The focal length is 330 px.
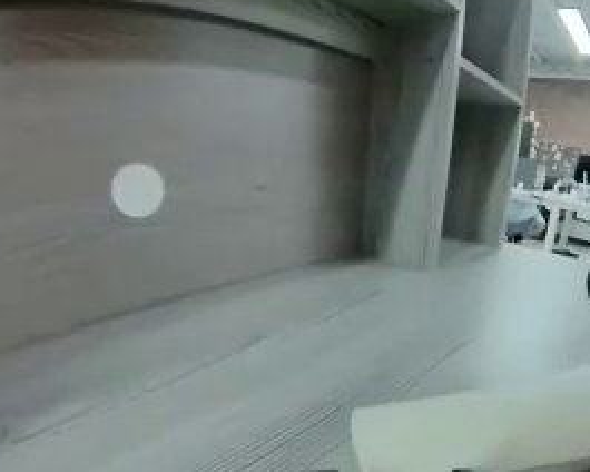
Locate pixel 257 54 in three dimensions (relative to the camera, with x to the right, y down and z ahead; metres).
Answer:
(-0.047, -0.196, 0.364)

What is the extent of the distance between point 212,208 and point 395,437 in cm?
30.6

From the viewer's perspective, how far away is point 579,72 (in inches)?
126.42

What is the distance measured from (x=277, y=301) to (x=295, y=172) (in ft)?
0.553

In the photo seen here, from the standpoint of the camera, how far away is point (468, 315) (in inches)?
11.44

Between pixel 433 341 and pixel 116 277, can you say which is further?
pixel 116 277

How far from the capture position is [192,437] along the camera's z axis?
16.9 cm

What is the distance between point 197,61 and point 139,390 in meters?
0.295

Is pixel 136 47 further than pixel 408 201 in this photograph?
No

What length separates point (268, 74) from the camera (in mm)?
378

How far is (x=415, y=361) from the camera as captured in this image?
22.3cm

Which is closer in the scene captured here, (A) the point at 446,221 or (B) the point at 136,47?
(B) the point at 136,47

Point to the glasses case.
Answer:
[504, 433]

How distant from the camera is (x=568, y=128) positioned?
341.9 centimetres

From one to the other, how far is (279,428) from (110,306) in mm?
233

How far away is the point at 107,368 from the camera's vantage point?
23.8cm

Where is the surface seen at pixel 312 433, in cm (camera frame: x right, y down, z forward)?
(0.5, 10.7, 16.6)

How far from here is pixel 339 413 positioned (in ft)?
0.591
